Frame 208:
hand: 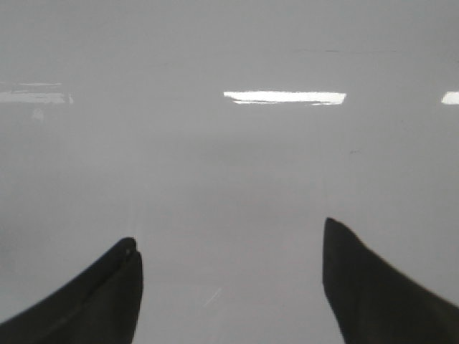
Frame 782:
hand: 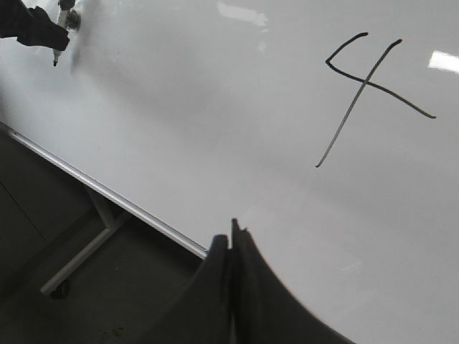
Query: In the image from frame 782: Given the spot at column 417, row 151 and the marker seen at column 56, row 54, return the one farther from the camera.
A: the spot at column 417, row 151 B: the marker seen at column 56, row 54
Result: B
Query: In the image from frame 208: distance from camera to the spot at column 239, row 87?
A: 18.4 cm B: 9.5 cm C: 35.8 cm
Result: C
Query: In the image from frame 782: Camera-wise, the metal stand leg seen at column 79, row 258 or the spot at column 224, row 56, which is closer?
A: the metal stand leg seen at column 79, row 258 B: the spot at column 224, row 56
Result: B
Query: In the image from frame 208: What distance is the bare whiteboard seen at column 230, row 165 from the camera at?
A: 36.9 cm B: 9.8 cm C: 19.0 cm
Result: A
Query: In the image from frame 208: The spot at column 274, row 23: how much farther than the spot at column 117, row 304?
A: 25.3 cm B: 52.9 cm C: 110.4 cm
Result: A
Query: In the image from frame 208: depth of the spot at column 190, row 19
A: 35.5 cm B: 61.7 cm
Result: A
